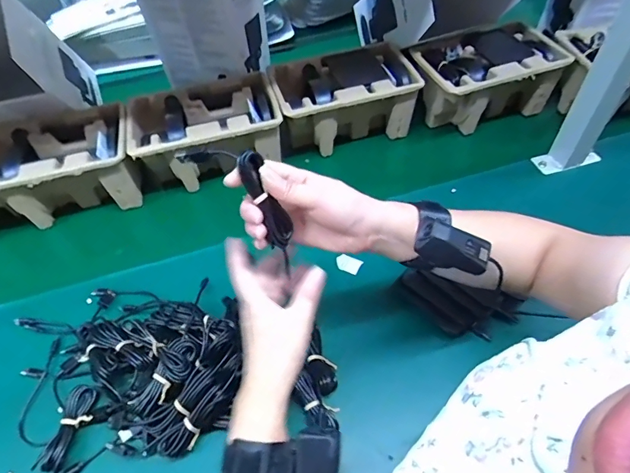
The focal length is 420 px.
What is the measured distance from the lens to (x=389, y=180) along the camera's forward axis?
0.771 m

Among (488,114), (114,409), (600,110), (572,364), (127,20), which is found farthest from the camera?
(127,20)

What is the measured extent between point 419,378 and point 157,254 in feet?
1.617

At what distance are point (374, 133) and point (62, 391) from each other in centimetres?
60.8

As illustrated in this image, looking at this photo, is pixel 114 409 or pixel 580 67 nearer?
pixel 114 409

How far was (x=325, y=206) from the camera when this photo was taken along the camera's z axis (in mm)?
364

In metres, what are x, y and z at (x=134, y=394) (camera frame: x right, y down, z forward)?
(-0.196, 0.171, 0.461)

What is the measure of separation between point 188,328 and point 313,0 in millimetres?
785

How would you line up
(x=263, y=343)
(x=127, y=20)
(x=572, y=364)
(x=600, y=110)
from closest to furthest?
(x=572, y=364), (x=263, y=343), (x=600, y=110), (x=127, y=20)

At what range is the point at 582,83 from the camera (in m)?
0.686

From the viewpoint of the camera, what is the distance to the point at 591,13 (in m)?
0.718

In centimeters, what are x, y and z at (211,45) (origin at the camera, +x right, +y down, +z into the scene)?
(-16.9, -31.0, 68.9)

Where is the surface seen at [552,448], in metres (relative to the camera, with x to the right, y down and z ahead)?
(0.128, 0.114, 0.228)

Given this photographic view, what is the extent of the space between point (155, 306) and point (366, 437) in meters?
0.297

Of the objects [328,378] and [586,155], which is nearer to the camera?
[328,378]

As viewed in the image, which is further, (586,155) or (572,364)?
(586,155)

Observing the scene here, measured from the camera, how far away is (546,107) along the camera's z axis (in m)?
0.737

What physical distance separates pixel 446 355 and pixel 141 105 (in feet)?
1.881

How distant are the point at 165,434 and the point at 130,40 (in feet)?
2.613

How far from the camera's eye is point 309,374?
1.556 feet

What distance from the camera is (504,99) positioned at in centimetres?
70.7

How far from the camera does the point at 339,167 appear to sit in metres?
0.743

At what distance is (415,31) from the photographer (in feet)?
2.173
